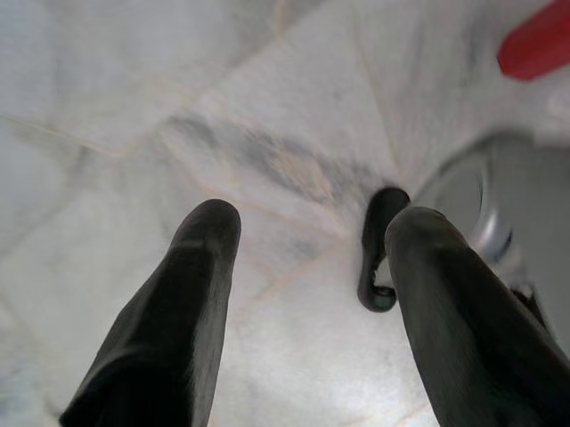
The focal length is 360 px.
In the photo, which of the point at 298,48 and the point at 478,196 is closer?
the point at 478,196

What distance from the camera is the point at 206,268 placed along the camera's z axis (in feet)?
0.227

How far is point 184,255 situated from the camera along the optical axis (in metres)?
0.072

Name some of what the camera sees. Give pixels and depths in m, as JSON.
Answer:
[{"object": "marble floor", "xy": [177, 108], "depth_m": 0.588}]

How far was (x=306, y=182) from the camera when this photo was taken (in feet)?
1.921

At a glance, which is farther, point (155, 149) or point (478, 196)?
point (155, 149)

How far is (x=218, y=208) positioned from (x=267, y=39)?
0.545m

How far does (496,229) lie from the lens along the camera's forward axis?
23.6 cm

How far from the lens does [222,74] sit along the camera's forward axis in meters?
0.580

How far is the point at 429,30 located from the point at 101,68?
528 mm

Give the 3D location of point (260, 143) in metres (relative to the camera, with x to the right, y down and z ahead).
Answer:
(-0.041, -0.113, 0.585)

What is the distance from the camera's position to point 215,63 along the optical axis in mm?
579

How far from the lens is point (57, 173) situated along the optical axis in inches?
23.94

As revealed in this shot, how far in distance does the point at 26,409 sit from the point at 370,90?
0.813m

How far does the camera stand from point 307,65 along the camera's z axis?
0.571 metres

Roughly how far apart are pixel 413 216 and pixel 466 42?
58.7cm

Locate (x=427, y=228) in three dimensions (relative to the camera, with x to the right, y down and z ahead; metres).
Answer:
(0.035, 0.004, 0.089)
